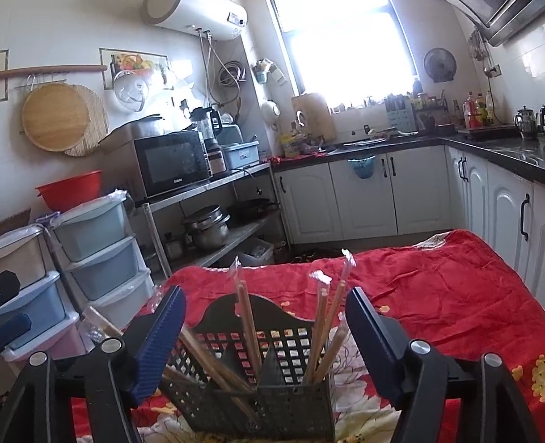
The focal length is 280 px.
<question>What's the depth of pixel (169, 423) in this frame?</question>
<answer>25.5 cm.</answer>
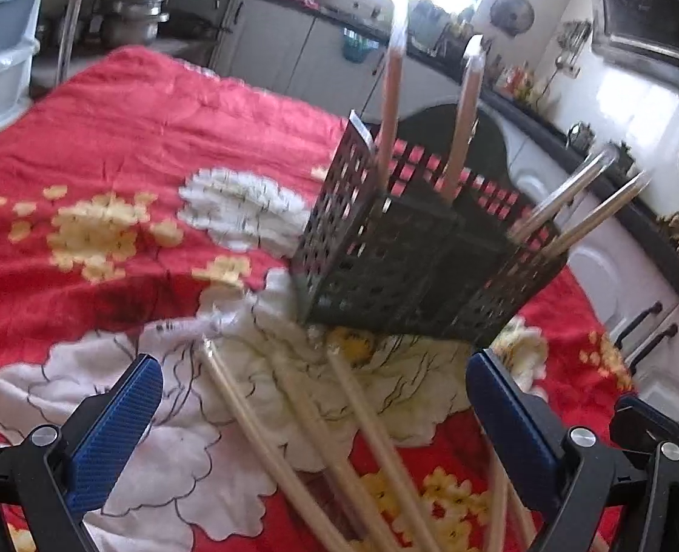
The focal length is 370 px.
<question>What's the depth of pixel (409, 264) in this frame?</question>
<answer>21.8 cm.</answer>
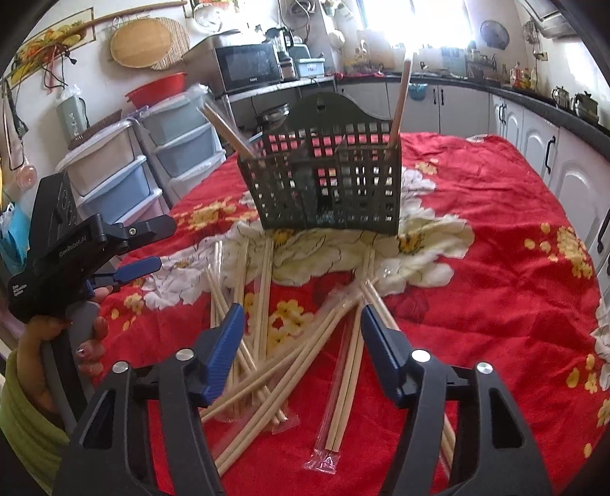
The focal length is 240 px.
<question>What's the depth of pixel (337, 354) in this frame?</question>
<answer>16.6 cm.</answer>
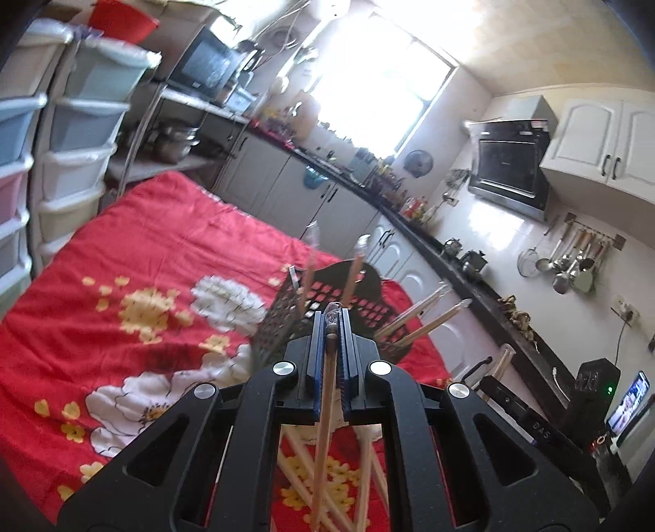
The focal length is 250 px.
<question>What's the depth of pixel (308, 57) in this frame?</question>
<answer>176.0 cm.</answer>
